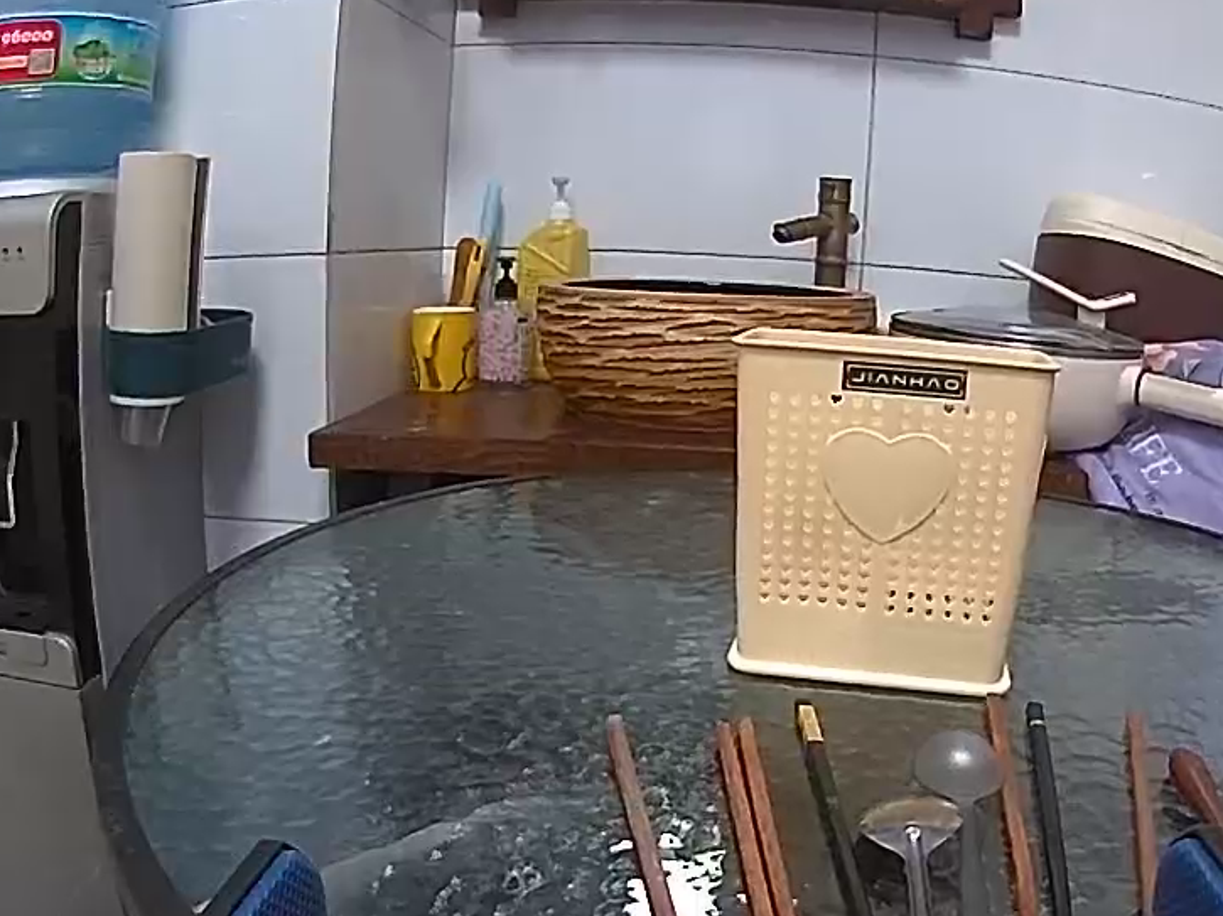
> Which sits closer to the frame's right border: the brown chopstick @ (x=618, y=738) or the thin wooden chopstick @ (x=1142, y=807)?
the thin wooden chopstick
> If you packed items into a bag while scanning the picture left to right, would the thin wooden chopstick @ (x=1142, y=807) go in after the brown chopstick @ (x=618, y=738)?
yes
